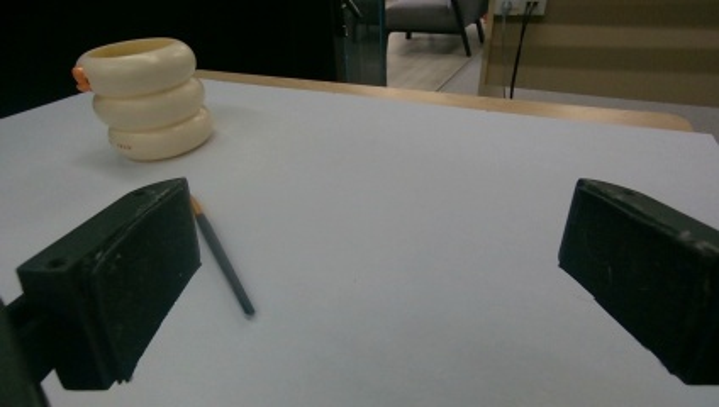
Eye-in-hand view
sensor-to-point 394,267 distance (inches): 8.8
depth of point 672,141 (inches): 12.7
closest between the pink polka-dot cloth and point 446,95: can't see any pink polka-dot cloth
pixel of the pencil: 222,256
